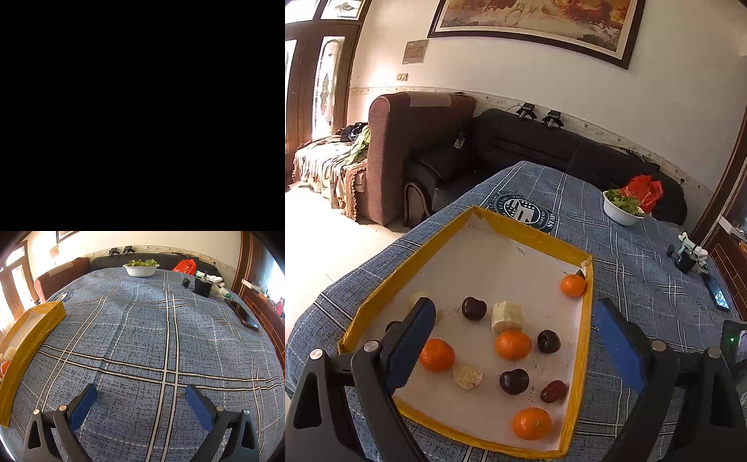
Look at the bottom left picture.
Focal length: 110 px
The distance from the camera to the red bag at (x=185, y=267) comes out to 66.2 cm.
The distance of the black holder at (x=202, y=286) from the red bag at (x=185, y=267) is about 72.3 cm.
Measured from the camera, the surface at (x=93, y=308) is 21.3 cm away.
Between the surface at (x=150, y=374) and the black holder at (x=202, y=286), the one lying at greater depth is the black holder at (x=202, y=286).
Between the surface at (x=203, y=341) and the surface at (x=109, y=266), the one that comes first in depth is the surface at (x=203, y=341).
